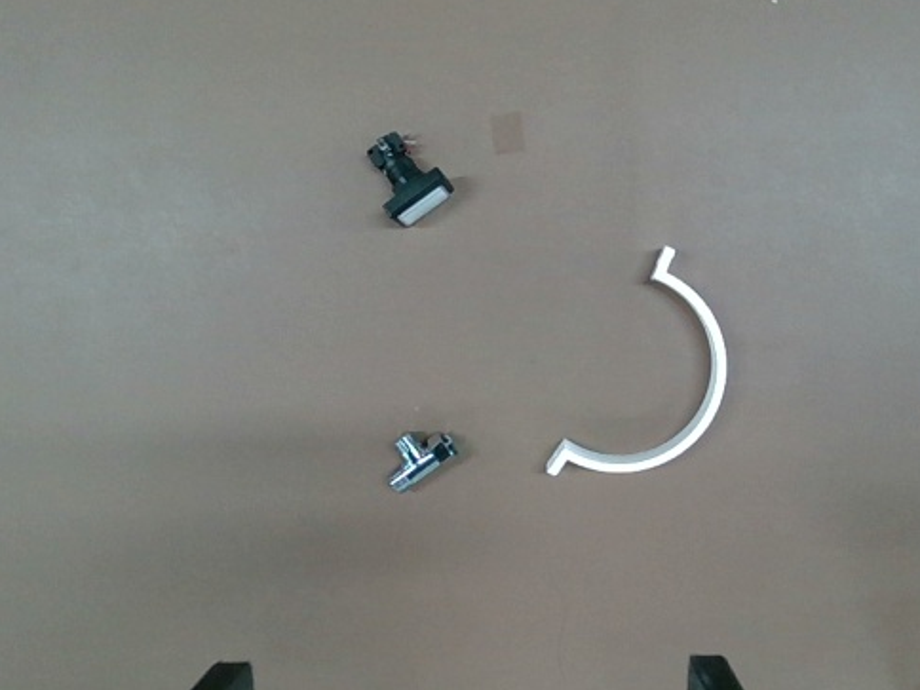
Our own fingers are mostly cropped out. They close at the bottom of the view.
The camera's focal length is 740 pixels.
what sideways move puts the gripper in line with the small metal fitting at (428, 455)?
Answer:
0.063 metres to the left
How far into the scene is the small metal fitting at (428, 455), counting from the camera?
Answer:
Roughly 0.577 metres
